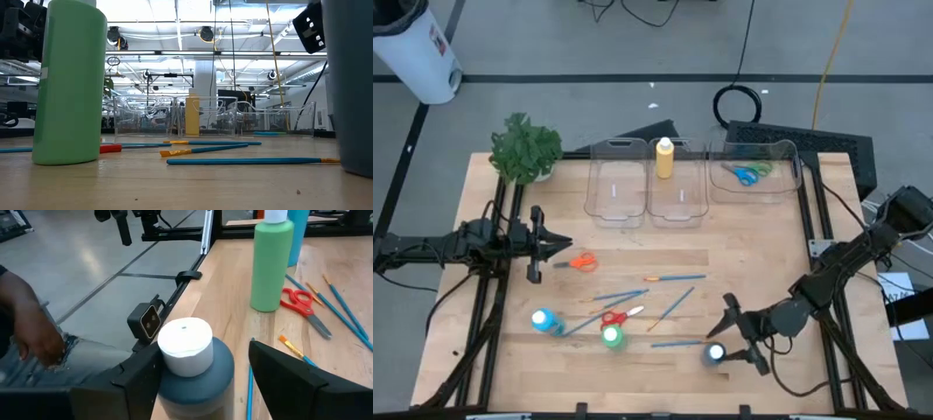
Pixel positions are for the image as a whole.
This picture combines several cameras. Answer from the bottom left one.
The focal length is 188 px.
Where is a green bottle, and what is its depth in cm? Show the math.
Pixel: (270, 262)
Endpoints: (253, 260), (288, 262)
Size in pixels = sqrt((288 - 253)**2 + (262 - 260)**2) = 35 px
Actual size ~ 4.9 cm
Distance from the camera = focal length * actual size / size in pixels = 188 * 4.9 / 35 = 26.3 cm
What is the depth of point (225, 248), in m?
0.548
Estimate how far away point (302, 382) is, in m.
0.063
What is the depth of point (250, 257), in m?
0.483
